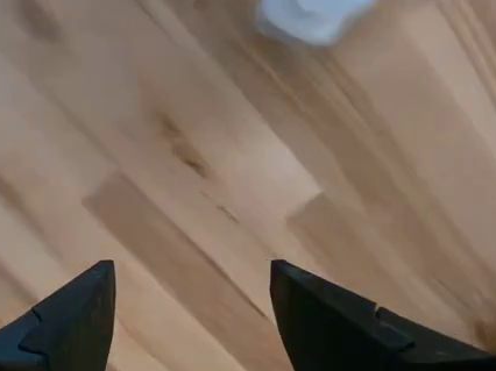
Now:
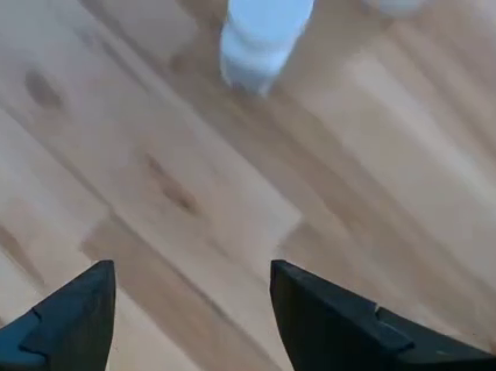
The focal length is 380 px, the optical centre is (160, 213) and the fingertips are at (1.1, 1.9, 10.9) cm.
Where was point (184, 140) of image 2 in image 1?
[201, 95]
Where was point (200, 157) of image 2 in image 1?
[217, 116]
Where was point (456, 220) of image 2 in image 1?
[478, 204]
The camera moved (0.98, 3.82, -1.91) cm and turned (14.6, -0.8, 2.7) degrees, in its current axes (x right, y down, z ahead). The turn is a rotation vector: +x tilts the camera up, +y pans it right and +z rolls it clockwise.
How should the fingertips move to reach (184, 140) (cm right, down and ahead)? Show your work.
Match in image 1: (201, 95)
Lens distortion: small
Corrected for the turn = (201, 95) rotated by (-14.6, 0.8, -2.7) degrees = (201, 193)
Shift in y = 193 - 140 = 53 px
Pixels from centre = 193 - 213 = -20 px
Depth = (focal length * move down - pixels from centre * move ahead) / shift = (380 * 3.82 - (-20) * (-1.91)) / 53 = (1451.6 - 38.2) / 53 = 1413.4 / 53 = 26.7 cm
Right of the camera = (x - centre x) * depth / focal length = (184 - 160) * 26.7 / 380 = 1.7 cm
Down from the camera = (y - centre y) * depth / focal length = (140 - 213) * 26.7 / 380 = -5.1 cm
Offset = (right, down, depth) - fingertips = (1.7, -5.1, 26.7) - (1.1, 1.9, 10.9) = (0.6, -7.0, 15.8) cm
Would closing now pinch that exact spot? no
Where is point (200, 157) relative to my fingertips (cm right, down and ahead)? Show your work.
Match in image 1: (217, 116)
Lens distortion: small
Corrected for the turn = (217, 116) rotated by (-14.6, 0.8, -2.7) degrees = (218, 212)
Shift in y = 212 - 157 = 55 px
Pixels from centre = 212 - 213 = -1 px
Depth = (focal length * move down - pixels from centre * move ahead) / shift = (380 * 3.82 - (-1) * (-1.91)) / 55 = (1451.6 - 1.91) / 55 = 1449.69 / 55 = 26.4 cm
Right of the camera = (x - centre x) * depth / focal length = (200 - 160) * 26.4 / 380 = 2.8 cm
Down from the camera = (y - centre y) * depth / focal length = (157 - 213) * 26.4 / 380 = -3.9 cm
Offset = (right, down, depth) - fingertips = (2.8, -3.9, 26.4) - (1.1, 1.9, 10.9) = (1.7, -5.8, 15.5) cm
Would closing now pinch that exact spot? no
